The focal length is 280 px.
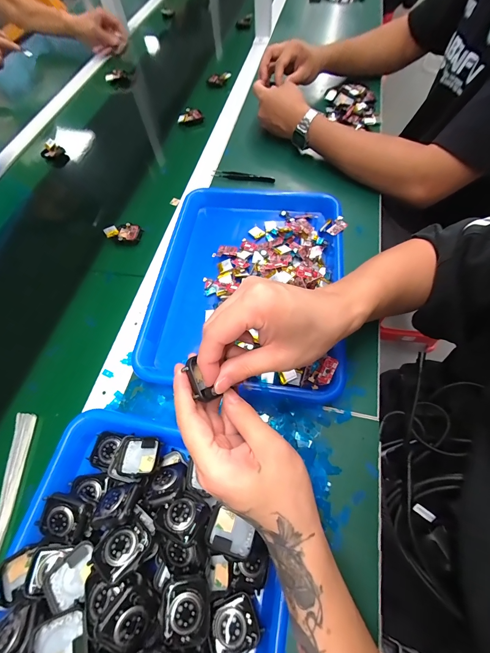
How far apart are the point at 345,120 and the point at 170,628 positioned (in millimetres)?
791

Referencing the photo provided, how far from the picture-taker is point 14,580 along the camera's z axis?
0.799 feet

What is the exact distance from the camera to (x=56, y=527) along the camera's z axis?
0.844 feet

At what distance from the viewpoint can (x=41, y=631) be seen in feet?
0.695

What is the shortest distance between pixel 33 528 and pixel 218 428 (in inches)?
8.05

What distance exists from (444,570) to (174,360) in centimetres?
38.2

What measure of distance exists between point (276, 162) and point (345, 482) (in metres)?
0.541

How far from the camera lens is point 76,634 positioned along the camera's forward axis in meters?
0.219

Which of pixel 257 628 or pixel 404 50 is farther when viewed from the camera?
pixel 404 50

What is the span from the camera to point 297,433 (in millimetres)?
318

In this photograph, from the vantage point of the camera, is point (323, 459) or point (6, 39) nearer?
point (323, 459)

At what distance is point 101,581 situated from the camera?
224 millimetres

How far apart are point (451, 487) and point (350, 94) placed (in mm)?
731

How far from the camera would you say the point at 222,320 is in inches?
7.85

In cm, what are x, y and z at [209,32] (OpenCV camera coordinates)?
(-22.3, -181.5, 177.8)

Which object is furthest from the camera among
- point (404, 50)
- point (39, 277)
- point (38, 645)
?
point (39, 277)

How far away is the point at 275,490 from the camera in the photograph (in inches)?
7.51

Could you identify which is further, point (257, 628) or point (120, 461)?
point (120, 461)

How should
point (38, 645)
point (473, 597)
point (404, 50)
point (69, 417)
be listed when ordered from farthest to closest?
point (404, 50) > point (69, 417) > point (473, 597) > point (38, 645)

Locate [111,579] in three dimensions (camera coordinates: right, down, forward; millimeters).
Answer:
(-105, 199, 220)

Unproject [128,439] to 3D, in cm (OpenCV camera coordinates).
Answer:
(-12.4, 12.0, 29.9)

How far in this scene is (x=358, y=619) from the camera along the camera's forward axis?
0.657 ft

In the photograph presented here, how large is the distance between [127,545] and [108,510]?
0.109ft
